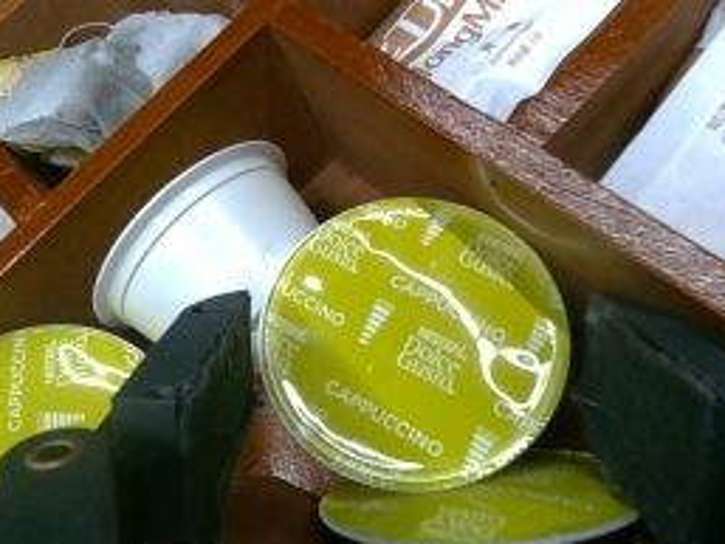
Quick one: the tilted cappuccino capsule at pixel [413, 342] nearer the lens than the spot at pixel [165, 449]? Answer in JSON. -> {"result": false}
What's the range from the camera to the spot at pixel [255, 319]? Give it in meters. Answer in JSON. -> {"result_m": 0.105}
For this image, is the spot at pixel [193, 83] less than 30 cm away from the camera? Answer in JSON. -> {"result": true}
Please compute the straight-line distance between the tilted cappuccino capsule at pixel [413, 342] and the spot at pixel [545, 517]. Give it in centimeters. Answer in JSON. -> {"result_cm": 3.4}
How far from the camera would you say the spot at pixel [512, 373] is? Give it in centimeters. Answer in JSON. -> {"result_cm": 9.3}
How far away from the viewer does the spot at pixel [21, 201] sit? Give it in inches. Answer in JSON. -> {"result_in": 4.9}
